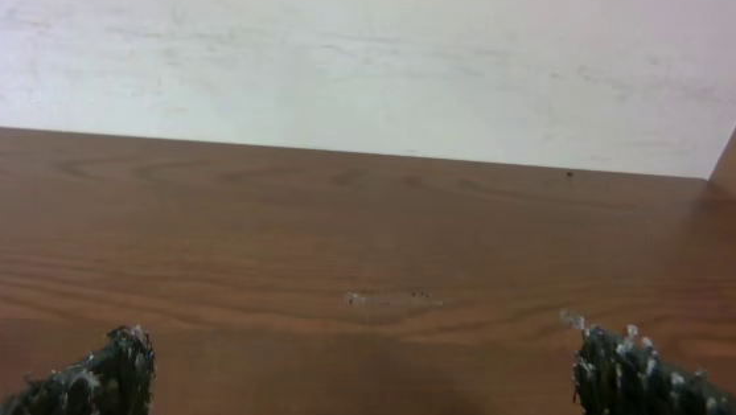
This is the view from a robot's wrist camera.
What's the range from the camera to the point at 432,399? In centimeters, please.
28.0 centimeters, roughly.
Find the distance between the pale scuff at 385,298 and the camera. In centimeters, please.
36.1 centimeters, roughly.
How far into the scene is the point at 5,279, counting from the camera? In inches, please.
About 13.1 inches.
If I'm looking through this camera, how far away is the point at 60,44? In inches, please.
It's roughly 21.0 inches from the lens.
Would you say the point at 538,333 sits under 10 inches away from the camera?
nope
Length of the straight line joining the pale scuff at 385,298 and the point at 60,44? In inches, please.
The distance is about 20.6 inches.
